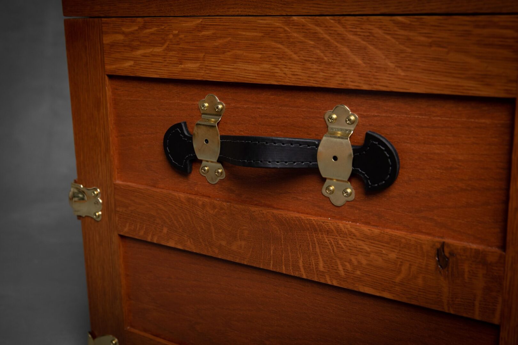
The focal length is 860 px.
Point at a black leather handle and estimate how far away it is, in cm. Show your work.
Pixel: (286, 153)
Endpoints: (163, 145), (397, 163)
Span in the image = sqrt((397 - 163)^2 + (163 - 145)^2) = 235 px
Physical span ≈ 21.0 cm
Depth = focal length * physical span / span in the image = 860 * 21.0 / 235 = 76.9 cm
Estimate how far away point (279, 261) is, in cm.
82.4
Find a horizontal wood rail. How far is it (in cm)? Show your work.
Pixel: (320, 249)
Endpoints: (118, 206), (500, 287)
Span in the image = sqrt((500 - 118)^2 + (287 - 206)^2) = 390 px
Physical span ≈ 36.2 cm
Depth = focal length * physical span / span in the image = 860 * 36.2 / 390 = 79.8 cm
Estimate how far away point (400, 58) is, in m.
0.712
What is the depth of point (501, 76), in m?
0.677
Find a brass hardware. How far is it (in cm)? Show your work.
Pixel: (337, 155)
Endpoints: (336, 205), (340, 104)
Span in the image = sqrt((340 - 336)^2 + (205 - 104)^2) = 101 px
Physical span ≈ 9.0 cm
Depth = focal length * physical span / span in the image = 860 * 9.0 / 101 = 76.6 cm
